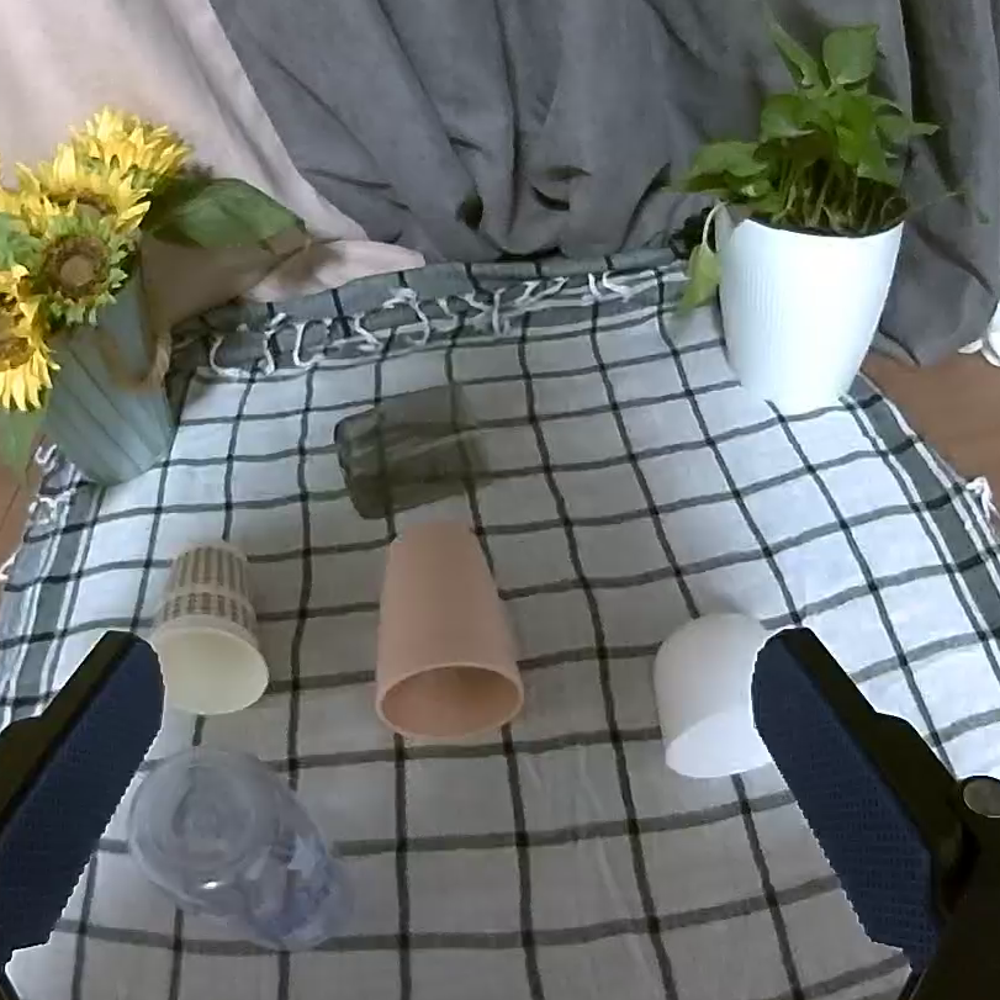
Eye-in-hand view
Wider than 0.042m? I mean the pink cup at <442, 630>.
yes
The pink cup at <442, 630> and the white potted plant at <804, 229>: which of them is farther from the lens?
The white potted plant sits farther back.
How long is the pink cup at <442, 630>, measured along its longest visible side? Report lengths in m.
Looks like 0.120m.
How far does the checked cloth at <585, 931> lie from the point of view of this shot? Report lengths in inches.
11.4in, roughly.
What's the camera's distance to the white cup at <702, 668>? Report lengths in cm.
Approximately 33.0cm.
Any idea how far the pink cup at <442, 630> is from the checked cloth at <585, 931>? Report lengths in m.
The distance is about 0.165m.
